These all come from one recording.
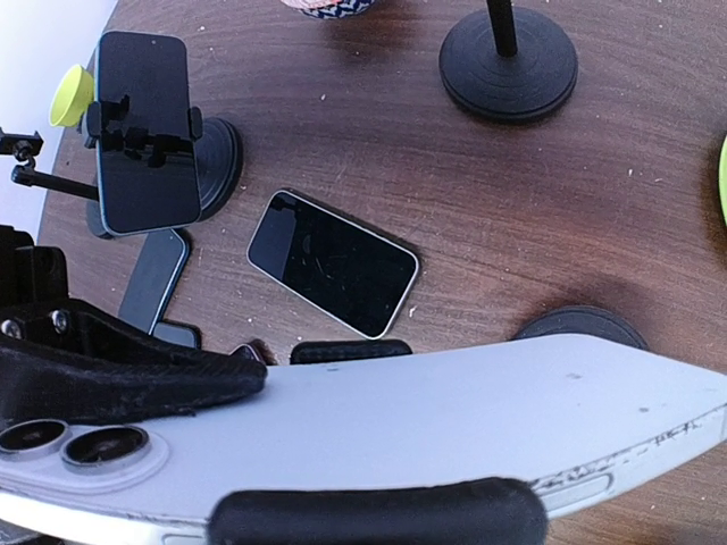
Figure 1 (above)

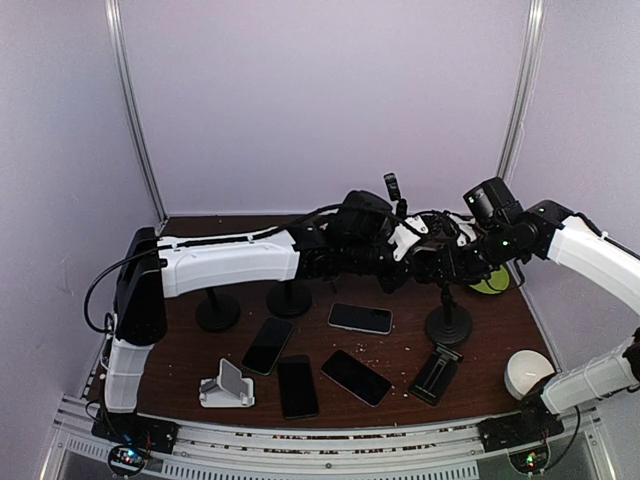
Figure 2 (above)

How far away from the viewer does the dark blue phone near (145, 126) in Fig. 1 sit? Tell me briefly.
Approximately 216 mm.
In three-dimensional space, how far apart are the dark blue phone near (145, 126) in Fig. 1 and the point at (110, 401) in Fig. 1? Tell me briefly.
About 220 mm, straight-line.
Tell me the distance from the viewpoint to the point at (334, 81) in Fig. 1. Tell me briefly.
324 mm from the camera.
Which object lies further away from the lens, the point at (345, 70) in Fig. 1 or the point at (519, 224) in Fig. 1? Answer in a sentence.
My answer is the point at (345, 70) in Fig. 1.
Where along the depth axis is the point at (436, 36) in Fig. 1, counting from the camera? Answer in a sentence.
The camera is 293 mm from the point at (436, 36) in Fig. 1.
